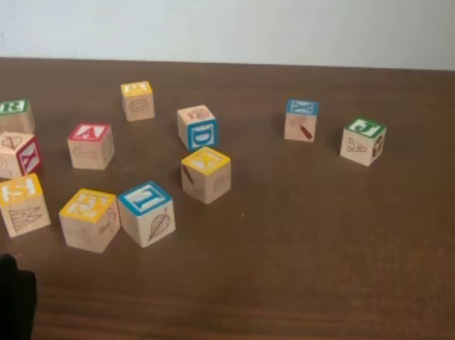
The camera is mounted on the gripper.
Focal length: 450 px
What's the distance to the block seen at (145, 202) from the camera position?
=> ~331 mm
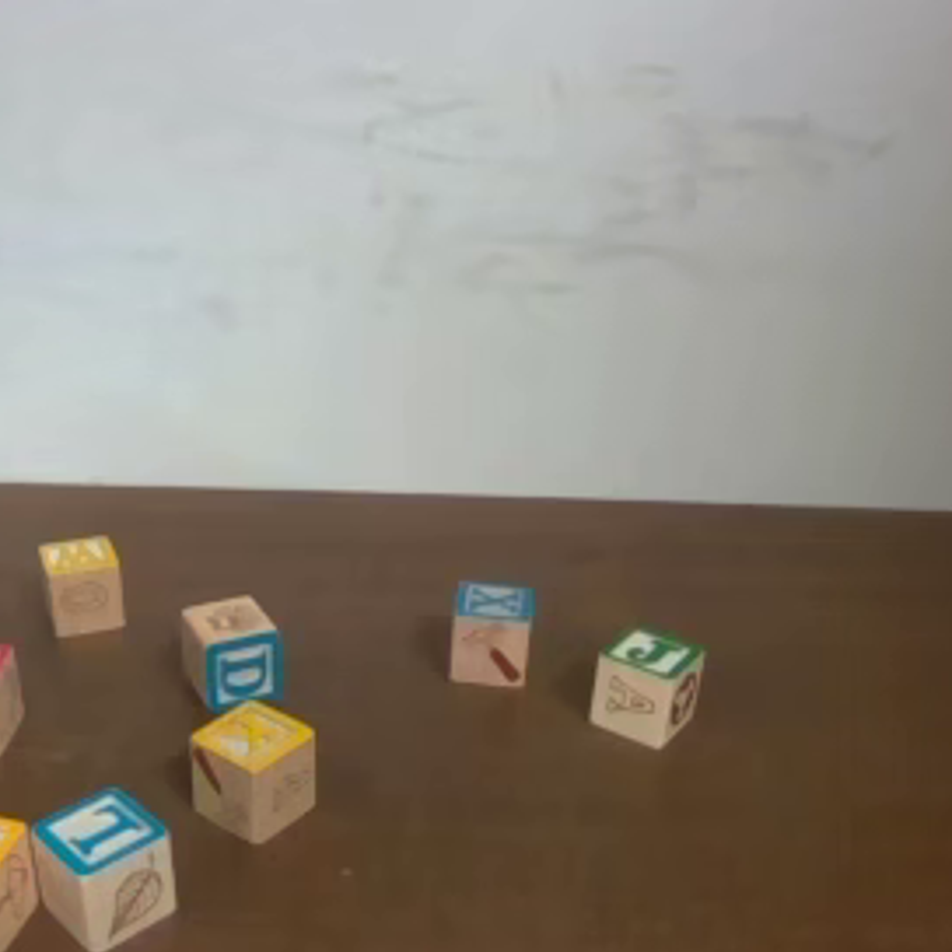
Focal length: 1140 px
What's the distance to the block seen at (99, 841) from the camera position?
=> ~331 mm
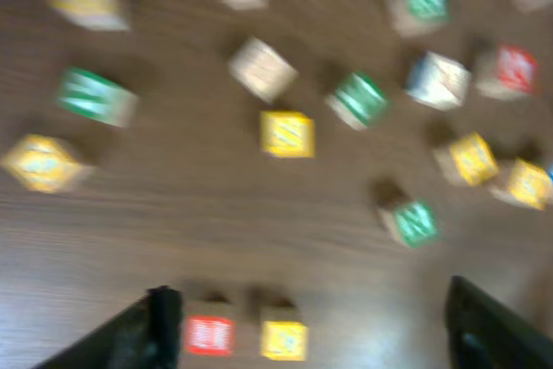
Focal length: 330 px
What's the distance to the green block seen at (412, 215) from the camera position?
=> ~281 mm
